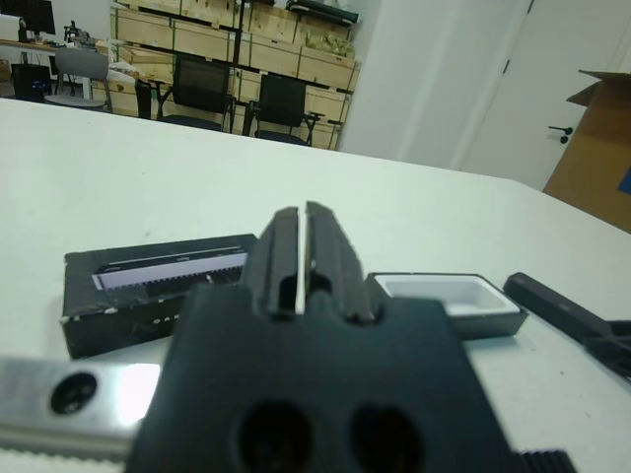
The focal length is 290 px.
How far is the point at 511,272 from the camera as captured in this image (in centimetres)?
31.9

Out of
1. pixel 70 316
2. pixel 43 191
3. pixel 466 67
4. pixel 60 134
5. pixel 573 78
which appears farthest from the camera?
pixel 466 67

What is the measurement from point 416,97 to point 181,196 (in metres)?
2.848

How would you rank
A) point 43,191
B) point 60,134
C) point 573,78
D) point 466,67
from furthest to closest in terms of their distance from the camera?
point 466,67
point 573,78
point 60,134
point 43,191

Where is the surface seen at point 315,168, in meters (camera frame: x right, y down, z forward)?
(0.026, -0.123, 0.513)

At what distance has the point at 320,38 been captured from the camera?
257.2cm

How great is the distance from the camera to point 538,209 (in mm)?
593

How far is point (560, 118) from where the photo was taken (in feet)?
6.140

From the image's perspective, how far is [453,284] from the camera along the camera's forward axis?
22.8 cm

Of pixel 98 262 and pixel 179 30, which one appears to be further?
pixel 179 30

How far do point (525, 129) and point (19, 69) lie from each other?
12.359 feet

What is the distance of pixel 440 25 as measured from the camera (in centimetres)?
233.7

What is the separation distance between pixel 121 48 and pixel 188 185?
2679 mm

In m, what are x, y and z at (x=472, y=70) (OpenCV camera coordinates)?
(1.485, -1.455, 2.494)

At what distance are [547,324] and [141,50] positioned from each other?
2921 mm

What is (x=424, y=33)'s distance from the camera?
236.8cm

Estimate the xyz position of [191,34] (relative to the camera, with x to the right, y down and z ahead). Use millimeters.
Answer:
(-871, -1624, 2301)

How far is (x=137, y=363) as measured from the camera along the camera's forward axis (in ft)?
0.444

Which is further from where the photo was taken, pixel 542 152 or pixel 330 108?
pixel 330 108

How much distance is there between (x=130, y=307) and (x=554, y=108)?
8.816 feet

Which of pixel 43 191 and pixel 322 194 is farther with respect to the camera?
pixel 322 194

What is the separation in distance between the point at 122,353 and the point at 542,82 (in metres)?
2.877

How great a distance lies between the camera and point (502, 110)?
93.73 inches
